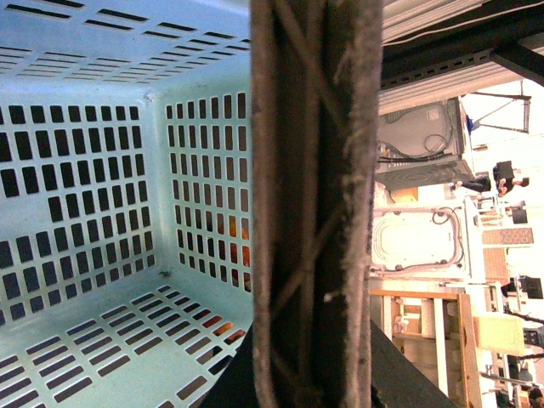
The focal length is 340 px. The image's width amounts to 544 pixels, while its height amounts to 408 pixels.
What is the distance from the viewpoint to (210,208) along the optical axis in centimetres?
31.9

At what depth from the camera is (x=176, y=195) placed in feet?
1.134

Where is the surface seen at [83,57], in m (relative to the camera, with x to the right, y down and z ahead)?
(-0.116, -0.093, 0.207)

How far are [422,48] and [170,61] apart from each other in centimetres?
64.4

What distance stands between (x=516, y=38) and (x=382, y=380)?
779 mm

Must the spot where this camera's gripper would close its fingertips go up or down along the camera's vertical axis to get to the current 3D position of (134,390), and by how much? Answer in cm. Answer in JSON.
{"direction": "down", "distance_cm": 11.4}

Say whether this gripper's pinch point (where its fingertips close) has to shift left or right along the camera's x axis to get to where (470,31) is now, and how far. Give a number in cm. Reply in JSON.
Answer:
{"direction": "right", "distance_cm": 36.7}

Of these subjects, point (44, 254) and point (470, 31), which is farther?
point (470, 31)

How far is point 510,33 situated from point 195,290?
0.700 m

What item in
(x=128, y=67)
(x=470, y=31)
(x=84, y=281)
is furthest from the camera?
(x=470, y=31)

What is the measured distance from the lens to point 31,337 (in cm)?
28.2

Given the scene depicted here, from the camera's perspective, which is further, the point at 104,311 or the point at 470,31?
the point at 470,31

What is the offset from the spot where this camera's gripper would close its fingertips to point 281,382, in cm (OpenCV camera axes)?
(-0.9, 1.1, -4.5)

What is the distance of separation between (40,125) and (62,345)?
18.1 centimetres

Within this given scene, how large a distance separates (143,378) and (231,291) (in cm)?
10.3

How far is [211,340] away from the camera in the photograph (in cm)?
29.0

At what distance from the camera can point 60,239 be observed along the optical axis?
29.4 cm

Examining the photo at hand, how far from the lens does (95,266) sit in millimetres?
322

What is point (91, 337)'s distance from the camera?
292mm

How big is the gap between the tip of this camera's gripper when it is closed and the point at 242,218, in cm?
19.8

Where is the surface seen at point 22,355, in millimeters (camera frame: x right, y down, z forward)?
(-200, 118, 269)

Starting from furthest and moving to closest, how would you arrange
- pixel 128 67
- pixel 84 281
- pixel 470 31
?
pixel 470 31 > pixel 84 281 > pixel 128 67

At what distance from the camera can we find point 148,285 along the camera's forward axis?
361 millimetres

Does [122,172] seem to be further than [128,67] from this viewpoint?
Yes

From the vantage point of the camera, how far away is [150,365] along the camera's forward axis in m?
0.265

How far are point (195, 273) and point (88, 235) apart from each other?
0.353ft

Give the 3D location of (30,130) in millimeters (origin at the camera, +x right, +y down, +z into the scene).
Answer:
(-188, -61, 262)
